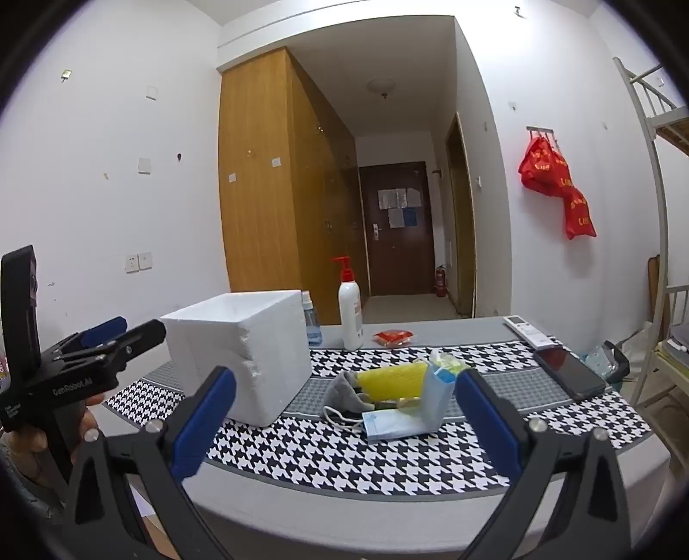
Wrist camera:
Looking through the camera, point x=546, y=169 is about 0.96 meters away.
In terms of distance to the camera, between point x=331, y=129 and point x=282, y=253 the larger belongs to point x=331, y=129.
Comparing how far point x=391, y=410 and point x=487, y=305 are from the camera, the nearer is point x=391, y=410.
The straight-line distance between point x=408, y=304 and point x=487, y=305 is 1.80 meters.
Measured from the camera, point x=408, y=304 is 3.55 meters away.
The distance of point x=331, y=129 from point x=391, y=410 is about 2.88 meters.
